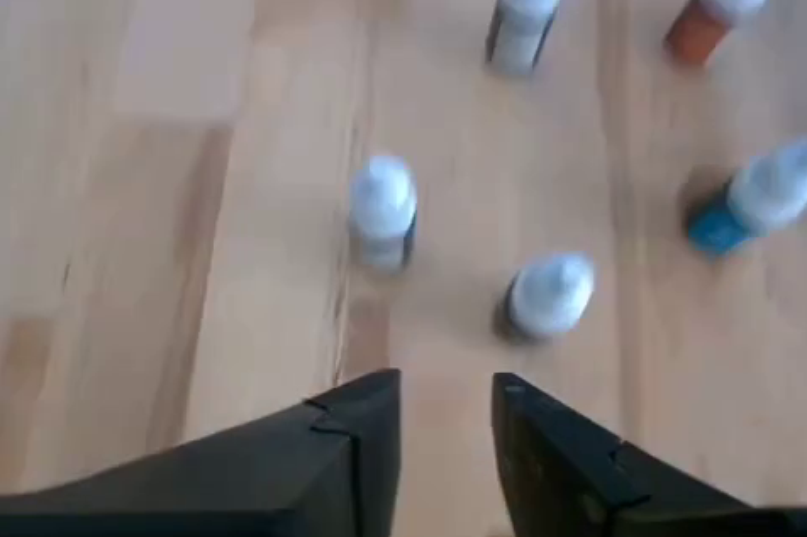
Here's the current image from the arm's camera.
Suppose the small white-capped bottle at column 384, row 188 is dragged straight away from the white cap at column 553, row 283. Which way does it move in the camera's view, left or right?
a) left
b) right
a
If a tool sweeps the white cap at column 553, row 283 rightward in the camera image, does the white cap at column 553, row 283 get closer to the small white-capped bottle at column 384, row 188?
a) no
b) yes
a
